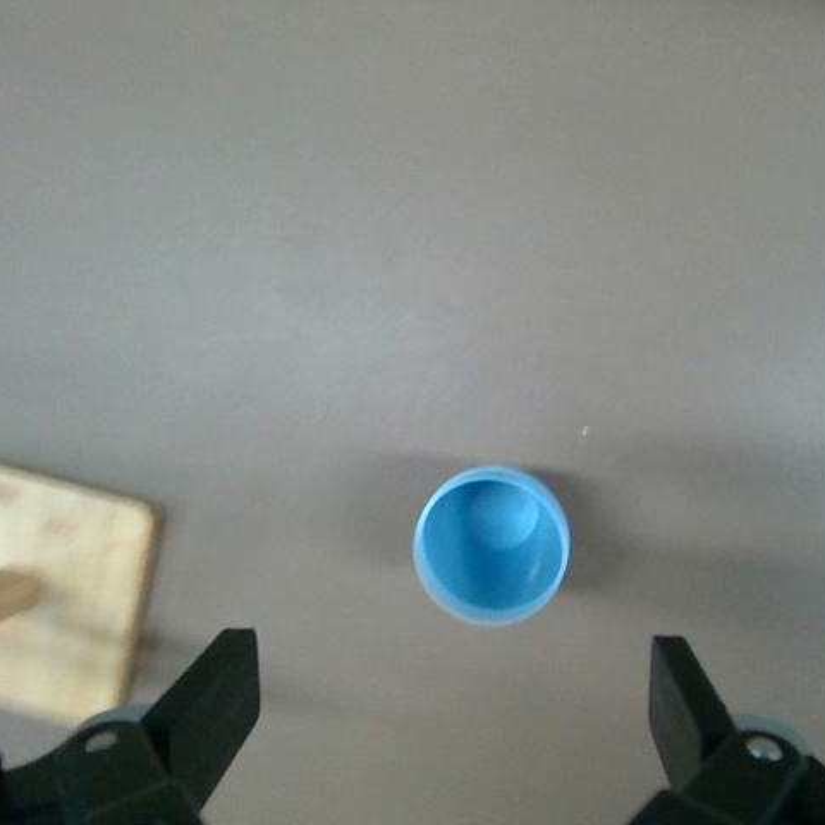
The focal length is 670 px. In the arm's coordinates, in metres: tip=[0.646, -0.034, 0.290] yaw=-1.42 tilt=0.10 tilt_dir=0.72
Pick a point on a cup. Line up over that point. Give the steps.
Cup: pixel (494, 542)
Where the gripper would land: (506, 513)
Gap right in the image ≈ -0.008 m
Gap up in the image ≈ -0.019 m
Image right, in the arm's axes = (cos(yaw), sin(yaw)) = (cos(-1.42), sin(-1.42)) = (0.150, -0.989)
Image up, in the arm's axes = (-sin(yaw), cos(yaw)) = (0.989, 0.150)
Move = gap right · image right + gap up · image up = -0.008 · (0.150, -0.989) + (-0.019) · (0.989, 0.150) = (-0.020, 0.005) m
New position = tip + move = (0.646, -0.034) + (-0.020, 0.005) = (0.626, -0.029) m
Distance to move = √((-0.020)² + 0.005²) = 0.021 m
Lined up before moving (within 0.02 m)? 0.021 ≥ 0.02, so no
